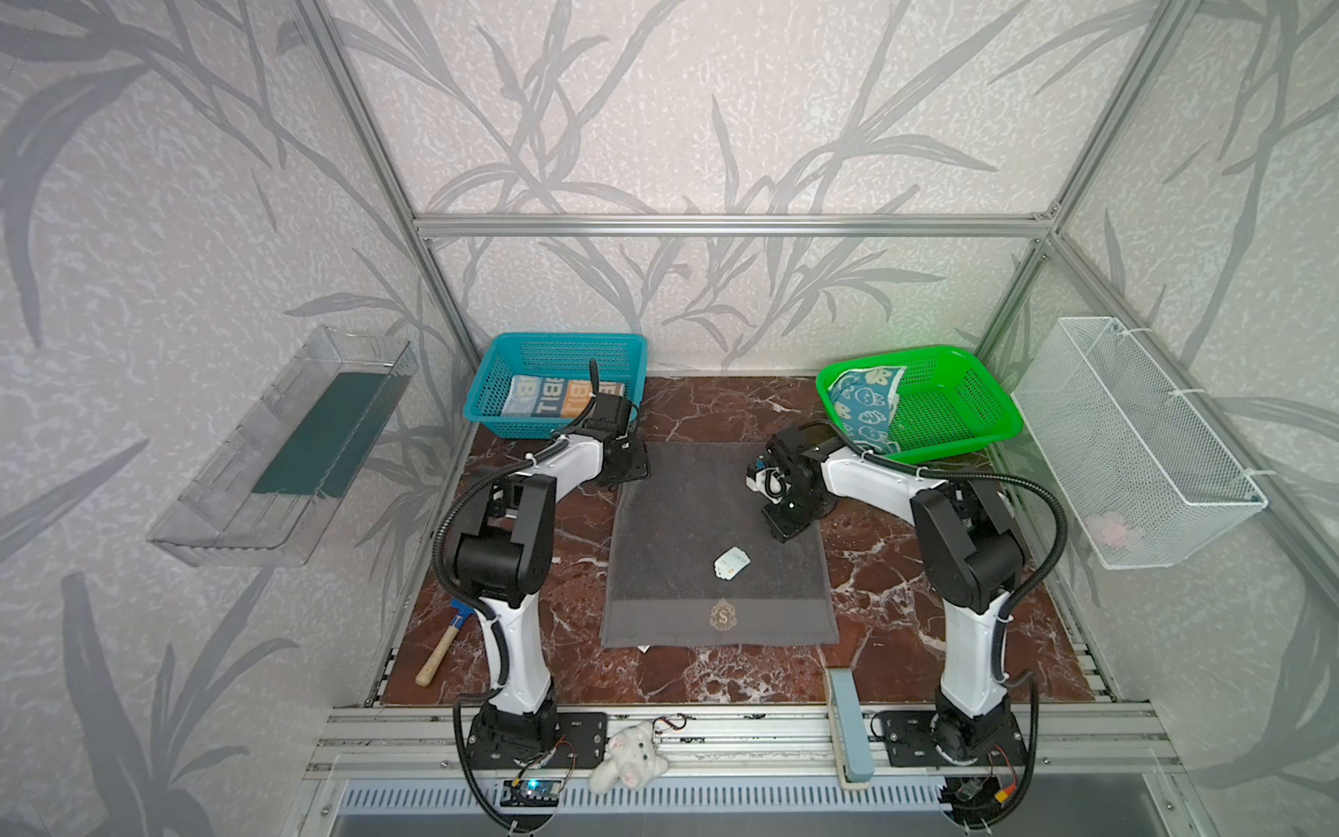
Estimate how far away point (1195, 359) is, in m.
0.719
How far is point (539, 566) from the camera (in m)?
0.548
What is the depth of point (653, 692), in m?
0.799
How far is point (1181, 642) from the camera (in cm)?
73.8
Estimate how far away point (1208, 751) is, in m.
0.701
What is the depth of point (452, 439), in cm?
116.0
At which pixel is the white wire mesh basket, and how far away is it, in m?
(1149, 487), 0.637 m
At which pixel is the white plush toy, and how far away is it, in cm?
(633, 755), 70.7 cm
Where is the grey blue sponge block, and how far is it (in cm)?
(856, 748), 69.8 cm
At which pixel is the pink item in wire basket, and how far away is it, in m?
(1110, 529), 0.738 m
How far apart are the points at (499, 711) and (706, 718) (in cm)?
31.1
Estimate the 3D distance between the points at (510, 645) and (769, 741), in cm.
42.8
